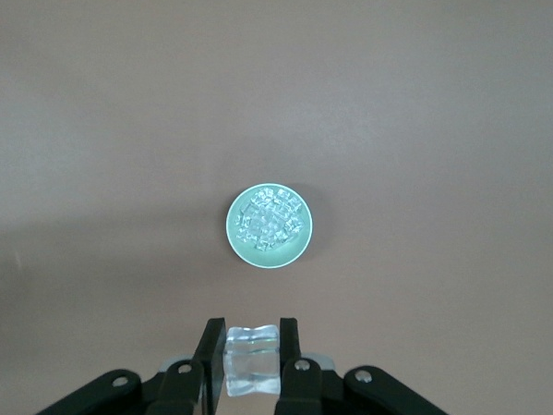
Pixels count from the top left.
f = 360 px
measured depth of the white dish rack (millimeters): can't see any white dish rack
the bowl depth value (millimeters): 582
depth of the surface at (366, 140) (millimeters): 588
